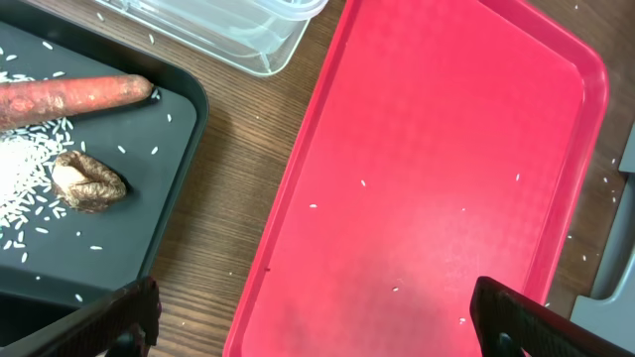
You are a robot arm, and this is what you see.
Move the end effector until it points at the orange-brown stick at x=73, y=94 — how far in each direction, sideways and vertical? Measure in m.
left 0.149 meters; up 0.033 meters
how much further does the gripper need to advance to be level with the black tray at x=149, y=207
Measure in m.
0.128 meters
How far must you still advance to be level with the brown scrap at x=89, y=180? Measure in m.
0.101 meters
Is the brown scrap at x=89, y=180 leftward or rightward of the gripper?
left
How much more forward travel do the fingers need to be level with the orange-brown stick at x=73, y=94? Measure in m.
0.128 meters
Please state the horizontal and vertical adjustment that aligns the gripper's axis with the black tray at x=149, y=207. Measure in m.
left 0.121 meters; down 0.048 meters
